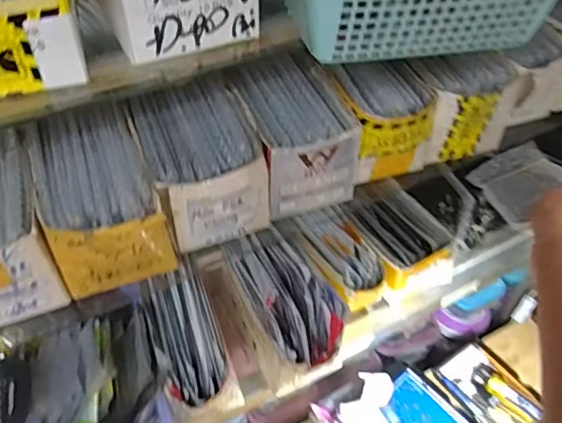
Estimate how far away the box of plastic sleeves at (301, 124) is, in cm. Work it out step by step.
Edge pixels: (276, 53), (326, 206)
True size ~ 16.8 cm
Size in the image = sqrt((326 - 276)**2 + (206 - 53)**2) = 161 px
Focal length ~ 520 px
Depth = focal length * true size / size in the image = 520 * 16.8 / 161 = 54.3 cm
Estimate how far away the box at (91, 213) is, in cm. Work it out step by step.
Edge pixels: (68, 112), (123, 286)
True size ~ 16.8 cm
Size in the image = sqrt((123 - 68)**2 + (286 - 112)**2) = 182 px
Depth = focal length * true size / size in the image = 520 * 16.8 / 182 = 48.0 cm
